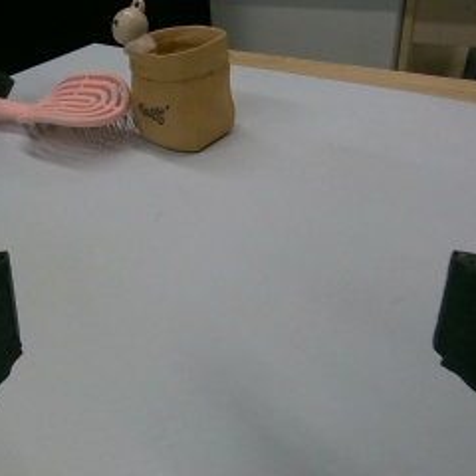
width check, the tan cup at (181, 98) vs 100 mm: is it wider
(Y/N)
N

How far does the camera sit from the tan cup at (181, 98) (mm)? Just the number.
312

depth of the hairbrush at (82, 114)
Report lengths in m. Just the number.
0.359

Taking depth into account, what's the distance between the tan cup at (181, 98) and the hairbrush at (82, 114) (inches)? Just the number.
3.8

